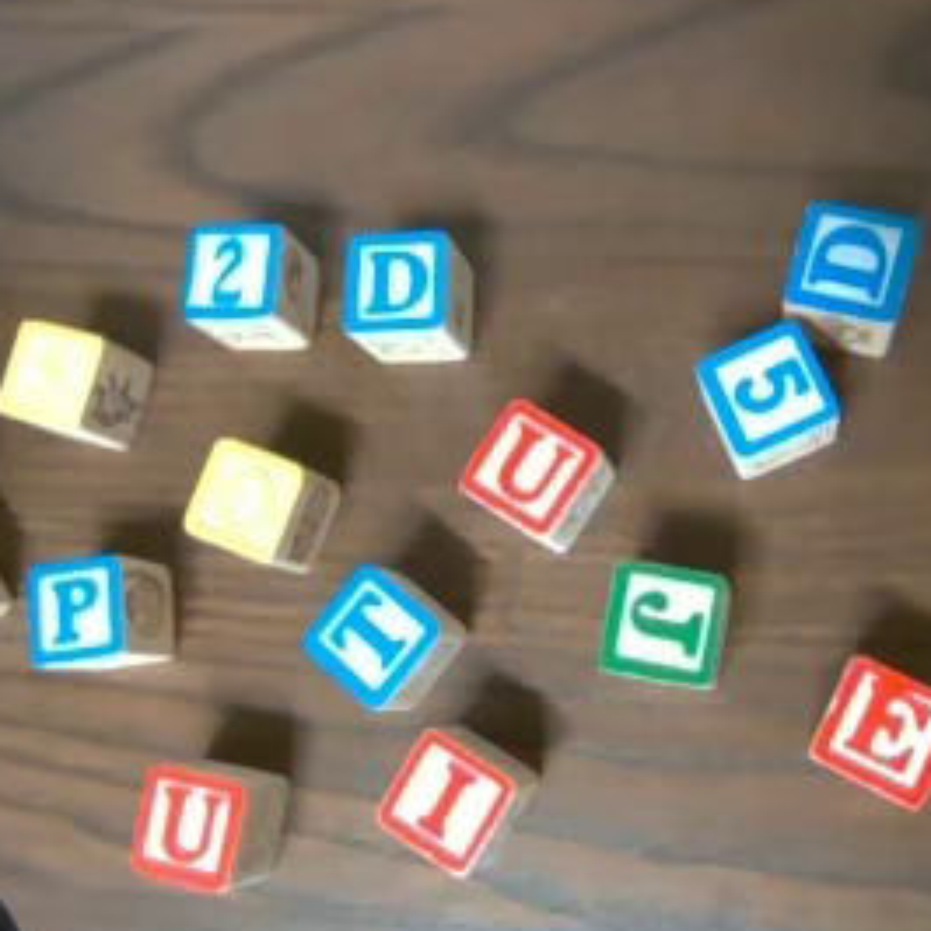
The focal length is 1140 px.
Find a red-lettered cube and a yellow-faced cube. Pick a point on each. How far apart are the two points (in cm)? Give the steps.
Red-lettered cube: pixel (883, 740), depth ≈ 28.5 cm
Yellow-faced cube: pixel (75, 379), depth ≈ 34.3 cm
Difference in the image plane ≈ 24.9 cm
Depth difference = 34.3 − 28.5 = 5.8 cm
Total distance = √(difference in the image plane² + depth difference²) = √(24.9² + 5.8²) = 25.6 cm
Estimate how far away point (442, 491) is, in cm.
34.8
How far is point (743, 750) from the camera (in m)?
0.321
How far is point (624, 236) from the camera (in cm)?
34.9
